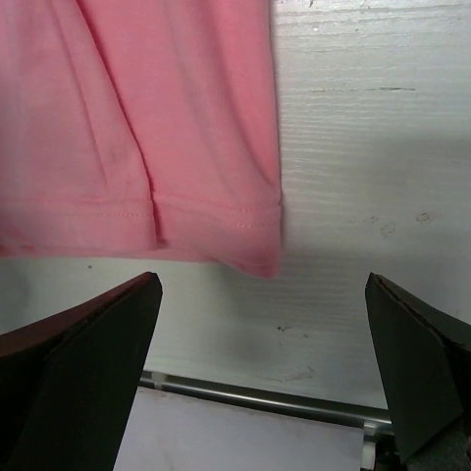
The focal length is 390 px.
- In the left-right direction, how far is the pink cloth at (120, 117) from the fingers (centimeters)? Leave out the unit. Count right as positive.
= -6.4
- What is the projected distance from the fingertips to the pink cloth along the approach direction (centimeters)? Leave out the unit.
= 6.6
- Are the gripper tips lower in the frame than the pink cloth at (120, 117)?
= yes
